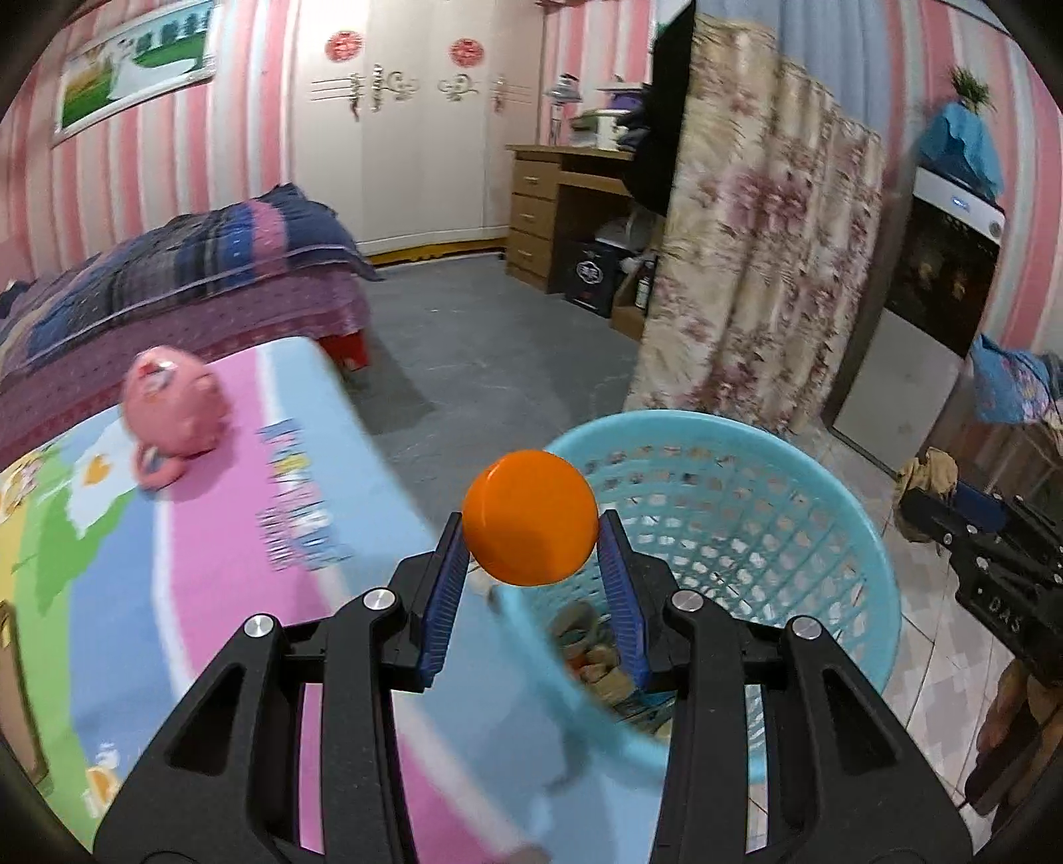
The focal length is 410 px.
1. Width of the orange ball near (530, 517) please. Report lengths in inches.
1.5 in
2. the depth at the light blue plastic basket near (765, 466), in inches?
11.0 in
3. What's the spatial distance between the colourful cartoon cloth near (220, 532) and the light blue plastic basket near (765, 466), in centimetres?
37.8 cm
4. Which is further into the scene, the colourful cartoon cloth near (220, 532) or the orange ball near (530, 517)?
The colourful cartoon cloth
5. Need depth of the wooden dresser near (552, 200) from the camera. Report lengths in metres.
1.713 m
